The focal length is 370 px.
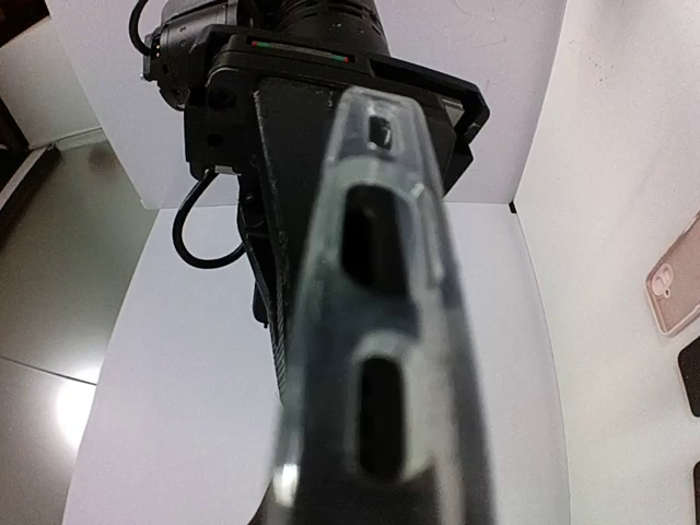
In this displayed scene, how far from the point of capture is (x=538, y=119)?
0.648m

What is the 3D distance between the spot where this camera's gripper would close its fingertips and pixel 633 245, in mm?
445

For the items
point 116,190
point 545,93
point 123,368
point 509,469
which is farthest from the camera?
point 116,190

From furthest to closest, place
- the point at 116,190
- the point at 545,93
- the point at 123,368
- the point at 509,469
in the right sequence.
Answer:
the point at 116,190 > the point at 123,368 > the point at 545,93 > the point at 509,469

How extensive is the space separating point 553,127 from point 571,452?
545 millimetres

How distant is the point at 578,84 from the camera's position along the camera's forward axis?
1.472 feet

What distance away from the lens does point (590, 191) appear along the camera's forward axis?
17.90 inches

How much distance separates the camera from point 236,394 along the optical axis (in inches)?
24.72

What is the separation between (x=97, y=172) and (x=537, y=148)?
55.62 inches

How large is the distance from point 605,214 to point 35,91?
6.136ft

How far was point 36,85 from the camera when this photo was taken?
3.496 feet

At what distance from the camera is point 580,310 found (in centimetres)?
48.8

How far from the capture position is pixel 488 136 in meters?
0.705

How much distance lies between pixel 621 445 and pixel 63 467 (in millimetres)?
994

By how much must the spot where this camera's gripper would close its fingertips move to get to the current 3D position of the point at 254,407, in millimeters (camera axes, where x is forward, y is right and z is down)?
(518, -150, 214)

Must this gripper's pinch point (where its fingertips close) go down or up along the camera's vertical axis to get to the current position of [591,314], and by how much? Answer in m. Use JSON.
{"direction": "down", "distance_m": 0.031}

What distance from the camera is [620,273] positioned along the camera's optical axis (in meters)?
0.380

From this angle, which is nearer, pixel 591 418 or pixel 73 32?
pixel 591 418

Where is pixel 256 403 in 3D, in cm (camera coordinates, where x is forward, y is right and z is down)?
(61.5, -14.7, 26.0)

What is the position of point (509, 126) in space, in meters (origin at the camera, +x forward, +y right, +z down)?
(0.675, 0.346, -0.265)

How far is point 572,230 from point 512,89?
0.294m

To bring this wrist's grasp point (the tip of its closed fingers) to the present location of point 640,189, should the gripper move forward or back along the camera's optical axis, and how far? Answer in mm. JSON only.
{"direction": "forward", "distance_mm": 238}

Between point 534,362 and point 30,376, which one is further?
point 30,376

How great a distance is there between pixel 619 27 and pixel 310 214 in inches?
19.96

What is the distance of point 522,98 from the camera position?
0.620m

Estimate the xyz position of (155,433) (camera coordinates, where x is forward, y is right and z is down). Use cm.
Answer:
(58.8, -34.5, 33.3)

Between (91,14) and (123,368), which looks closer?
(91,14)
